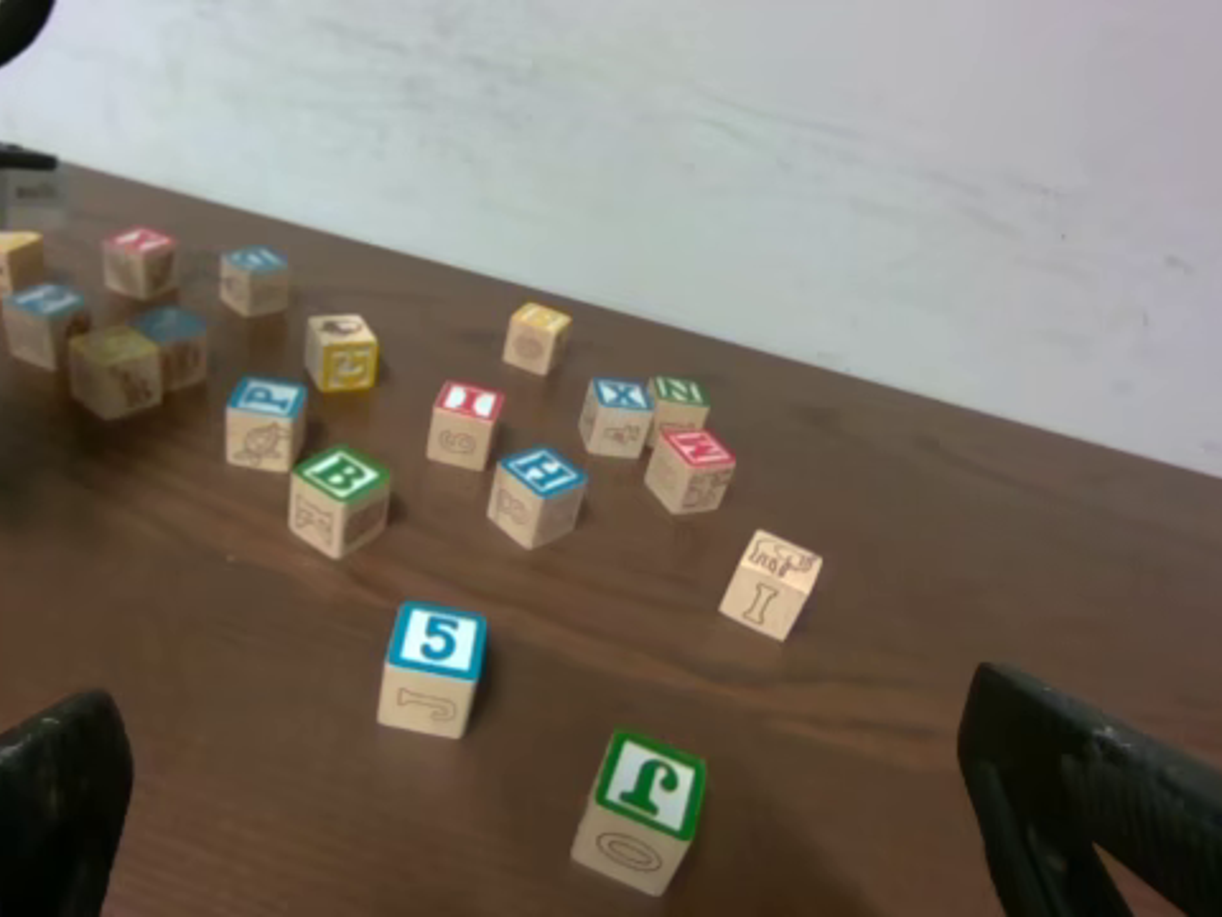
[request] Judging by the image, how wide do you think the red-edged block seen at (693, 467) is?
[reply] 40 millimeters
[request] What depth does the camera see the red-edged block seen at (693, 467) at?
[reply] 396 millimeters
